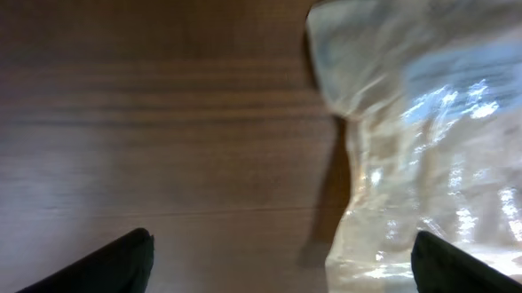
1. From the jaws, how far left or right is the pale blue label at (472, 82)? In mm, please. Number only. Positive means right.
112
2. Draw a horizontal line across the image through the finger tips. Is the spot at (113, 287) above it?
No
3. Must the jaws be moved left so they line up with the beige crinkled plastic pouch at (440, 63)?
No
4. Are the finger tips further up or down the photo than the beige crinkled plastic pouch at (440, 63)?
Down
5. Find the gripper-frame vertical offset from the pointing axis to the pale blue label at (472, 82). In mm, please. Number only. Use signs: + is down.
-32
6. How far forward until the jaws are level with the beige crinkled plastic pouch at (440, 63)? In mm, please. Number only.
95
